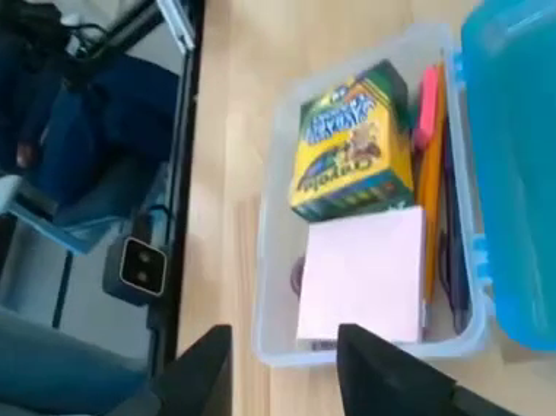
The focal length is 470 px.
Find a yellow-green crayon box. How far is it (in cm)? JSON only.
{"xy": [353, 170], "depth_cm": 28.5}
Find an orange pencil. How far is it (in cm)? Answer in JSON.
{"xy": [431, 168], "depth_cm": 28.1}
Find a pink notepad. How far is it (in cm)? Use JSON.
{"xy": [362, 272], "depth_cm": 27.5}
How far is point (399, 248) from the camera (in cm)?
26.6
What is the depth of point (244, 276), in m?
0.36
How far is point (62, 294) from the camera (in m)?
2.02
